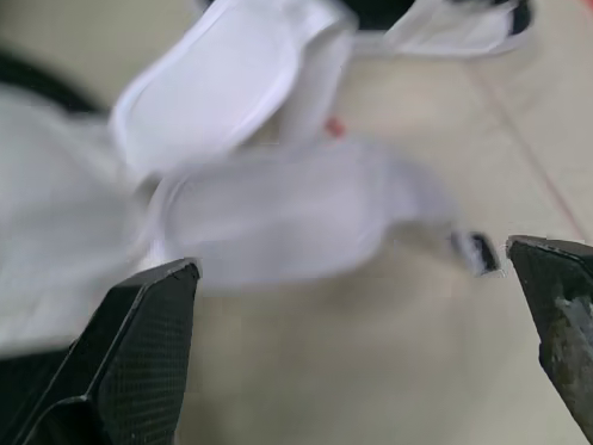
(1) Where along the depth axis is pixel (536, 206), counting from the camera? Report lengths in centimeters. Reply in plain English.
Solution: The depth is 28.8cm.
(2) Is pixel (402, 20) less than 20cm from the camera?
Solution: No.
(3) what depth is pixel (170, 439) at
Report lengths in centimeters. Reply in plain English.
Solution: Its depth is about 8.2cm.
